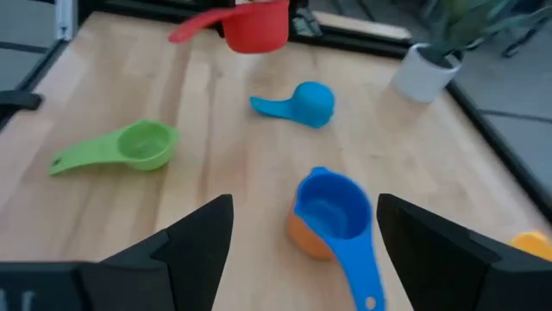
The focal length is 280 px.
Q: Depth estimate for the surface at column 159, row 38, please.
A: ~49.6 cm.
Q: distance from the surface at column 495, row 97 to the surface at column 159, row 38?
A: ~282.7 cm.
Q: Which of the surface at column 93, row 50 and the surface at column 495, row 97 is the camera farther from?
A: The surface at column 495, row 97.
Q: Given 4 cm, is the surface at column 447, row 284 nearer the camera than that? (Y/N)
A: N.
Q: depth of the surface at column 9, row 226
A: ~25.3 cm.
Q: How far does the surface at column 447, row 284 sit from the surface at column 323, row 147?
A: ~34.2 cm.
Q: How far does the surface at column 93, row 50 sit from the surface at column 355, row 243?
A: ~47.4 cm.
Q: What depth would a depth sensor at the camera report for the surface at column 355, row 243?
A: ~25.5 cm.
